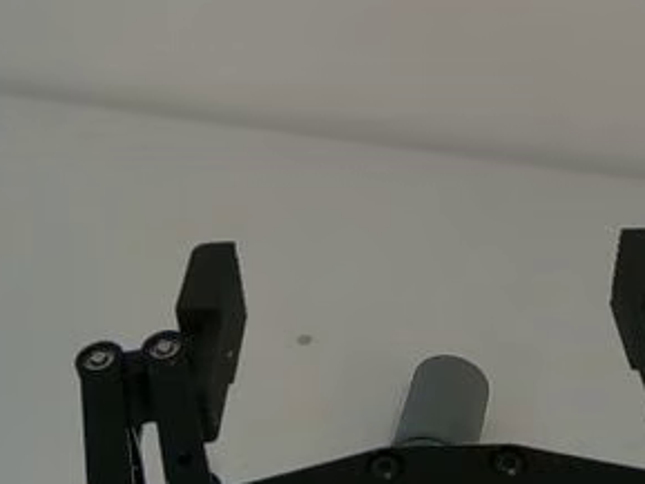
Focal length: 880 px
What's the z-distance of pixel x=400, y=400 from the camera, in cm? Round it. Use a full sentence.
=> Pixel x=400, y=400 is at a depth of 34 centimetres.
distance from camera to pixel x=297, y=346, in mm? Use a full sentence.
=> Measured from the camera, pixel x=297, y=346 is 365 millimetres away.
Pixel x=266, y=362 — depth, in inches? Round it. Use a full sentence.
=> Along the camera's viewing axis, pixel x=266, y=362 is 14 inches out.
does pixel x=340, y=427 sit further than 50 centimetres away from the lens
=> no
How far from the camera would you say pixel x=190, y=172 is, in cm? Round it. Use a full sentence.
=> The estimated depth of pixel x=190, y=172 from the camera is 47 centimetres.
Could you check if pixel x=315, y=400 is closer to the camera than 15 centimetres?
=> no
